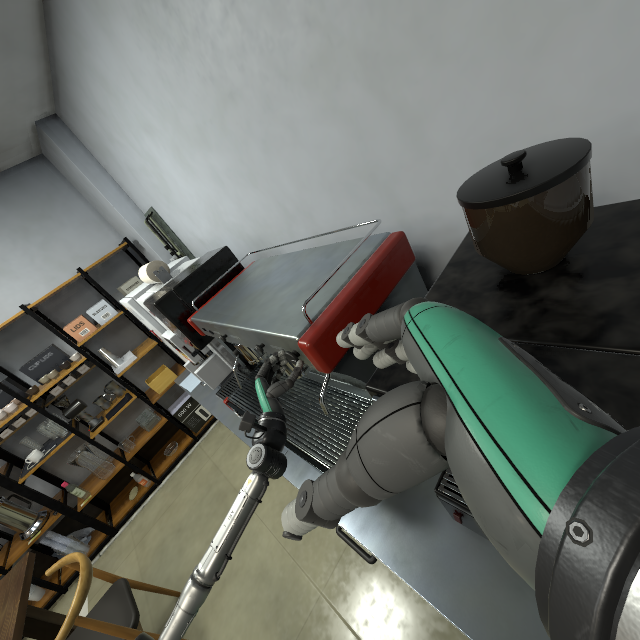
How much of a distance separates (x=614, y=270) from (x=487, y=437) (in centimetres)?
51.5

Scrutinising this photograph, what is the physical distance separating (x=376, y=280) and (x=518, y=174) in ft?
1.19

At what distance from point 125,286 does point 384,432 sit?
9.867ft

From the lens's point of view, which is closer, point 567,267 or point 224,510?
point 567,267

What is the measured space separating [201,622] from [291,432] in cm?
158.0

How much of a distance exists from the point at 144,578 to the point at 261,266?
242.8cm

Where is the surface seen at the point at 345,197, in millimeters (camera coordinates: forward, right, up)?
(1044, 90, 433)

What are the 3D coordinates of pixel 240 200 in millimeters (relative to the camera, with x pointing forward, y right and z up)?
(1454, -392, 589)

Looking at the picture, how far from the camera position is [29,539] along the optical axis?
226.5cm

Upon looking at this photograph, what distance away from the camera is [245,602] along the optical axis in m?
1.62

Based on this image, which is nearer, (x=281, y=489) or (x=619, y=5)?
(x=619, y=5)

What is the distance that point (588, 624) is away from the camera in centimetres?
4.5

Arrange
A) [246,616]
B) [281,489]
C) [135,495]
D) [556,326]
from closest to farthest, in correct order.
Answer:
[556,326] → [246,616] → [281,489] → [135,495]

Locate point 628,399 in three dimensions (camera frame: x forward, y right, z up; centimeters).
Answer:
(29.5, 30.9, -8.0)

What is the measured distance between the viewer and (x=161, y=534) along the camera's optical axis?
232.0cm

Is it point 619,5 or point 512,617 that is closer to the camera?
point 619,5

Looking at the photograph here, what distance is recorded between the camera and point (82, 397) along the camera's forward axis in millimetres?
2712

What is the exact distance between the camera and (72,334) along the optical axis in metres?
2.35

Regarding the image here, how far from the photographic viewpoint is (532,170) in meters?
0.41

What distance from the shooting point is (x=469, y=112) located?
2.166 ft

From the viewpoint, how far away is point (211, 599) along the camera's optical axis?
173.4cm

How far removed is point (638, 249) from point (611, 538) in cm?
56.8

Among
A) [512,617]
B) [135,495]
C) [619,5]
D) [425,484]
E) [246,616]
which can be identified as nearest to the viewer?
[619,5]
